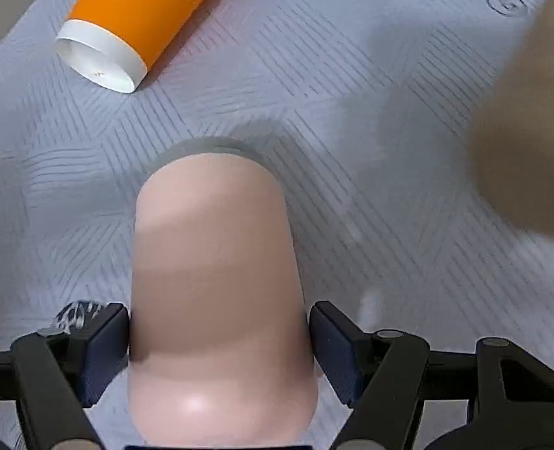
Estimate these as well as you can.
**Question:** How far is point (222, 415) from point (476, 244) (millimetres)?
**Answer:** 137

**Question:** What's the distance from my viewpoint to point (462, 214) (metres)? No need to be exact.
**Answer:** 0.21

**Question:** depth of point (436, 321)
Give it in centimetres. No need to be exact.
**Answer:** 19

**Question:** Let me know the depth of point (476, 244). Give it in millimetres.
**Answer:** 198

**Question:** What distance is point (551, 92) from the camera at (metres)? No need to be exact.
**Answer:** 0.15

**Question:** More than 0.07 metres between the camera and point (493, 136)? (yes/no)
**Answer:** yes

